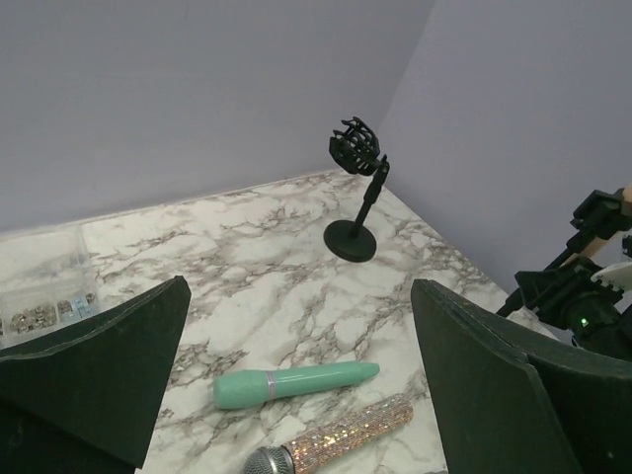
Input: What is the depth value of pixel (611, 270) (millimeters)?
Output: Around 469 millimeters.
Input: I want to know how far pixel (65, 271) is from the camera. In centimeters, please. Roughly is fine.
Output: Pixel (65, 271) sits about 55 centimeters away.
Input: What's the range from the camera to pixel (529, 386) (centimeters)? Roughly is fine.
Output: Estimated at 7 centimeters.
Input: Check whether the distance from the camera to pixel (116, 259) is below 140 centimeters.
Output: Yep.
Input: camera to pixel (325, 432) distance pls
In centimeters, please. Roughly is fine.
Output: Around 45 centimeters.
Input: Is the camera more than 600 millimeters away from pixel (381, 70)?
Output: Yep.
